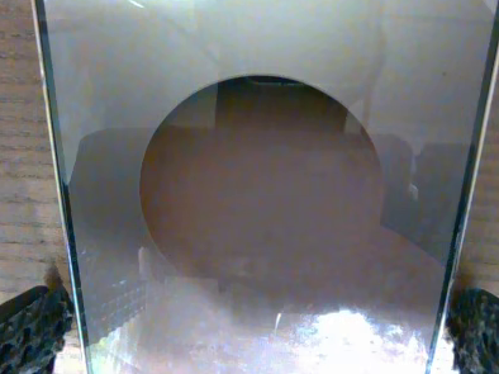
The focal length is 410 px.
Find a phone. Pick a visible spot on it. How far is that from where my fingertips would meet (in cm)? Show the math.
Where the fingertips would meet: pixel (257, 312), depth: about 9.5 cm
Phone: pixel (271, 65), depth: about 7.2 cm
Forward = object depth - fingertip depth = 7.2 - 9.5 = -2.3 cm
Right of the fingertips: about 0.3 cm
Down from the fingertips: about -5.1 cm
Distance = sqrt(forward^2 + right^2 + down^2) = sqrt((-2.3)^2 + 0.3^2 + (-5.1)^2) = 5.6 cm
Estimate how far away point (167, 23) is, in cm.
7.0
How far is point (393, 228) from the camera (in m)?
0.083
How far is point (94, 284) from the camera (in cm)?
8.7
